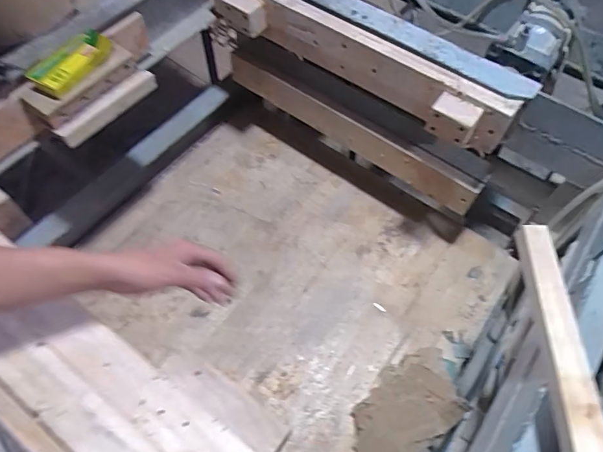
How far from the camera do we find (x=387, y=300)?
101.1 centimetres

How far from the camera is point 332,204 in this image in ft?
3.733

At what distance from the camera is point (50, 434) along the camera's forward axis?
48.1 cm

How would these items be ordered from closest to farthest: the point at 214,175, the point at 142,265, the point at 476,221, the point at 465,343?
the point at 142,265 < the point at 465,343 < the point at 214,175 < the point at 476,221

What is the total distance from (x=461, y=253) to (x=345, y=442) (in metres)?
0.508

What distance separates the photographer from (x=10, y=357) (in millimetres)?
517

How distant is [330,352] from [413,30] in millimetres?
654

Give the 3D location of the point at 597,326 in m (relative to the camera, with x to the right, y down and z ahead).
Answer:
(0.429, 0.146, 0.644)

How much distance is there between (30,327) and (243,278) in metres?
0.562

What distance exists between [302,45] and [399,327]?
0.633m

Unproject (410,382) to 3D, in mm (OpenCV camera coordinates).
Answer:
(204, 293, 837)

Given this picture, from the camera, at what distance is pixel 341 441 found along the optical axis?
87.5 centimetres

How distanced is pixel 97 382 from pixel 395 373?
0.564 m

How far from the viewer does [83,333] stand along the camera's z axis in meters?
0.531

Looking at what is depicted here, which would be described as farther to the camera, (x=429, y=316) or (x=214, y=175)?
(x=214, y=175)

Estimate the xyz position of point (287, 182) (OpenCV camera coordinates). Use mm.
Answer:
(-37, -114, 1199)

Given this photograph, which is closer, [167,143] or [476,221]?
[167,143]

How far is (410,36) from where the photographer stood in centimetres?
80.3

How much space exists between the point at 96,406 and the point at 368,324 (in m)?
0.612

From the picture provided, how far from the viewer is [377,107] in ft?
3.216

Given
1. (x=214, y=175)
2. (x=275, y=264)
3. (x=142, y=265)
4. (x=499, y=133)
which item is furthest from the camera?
(x=214, y=175)

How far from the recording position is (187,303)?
1.026 m

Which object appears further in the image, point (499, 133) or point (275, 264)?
point (275, 264)
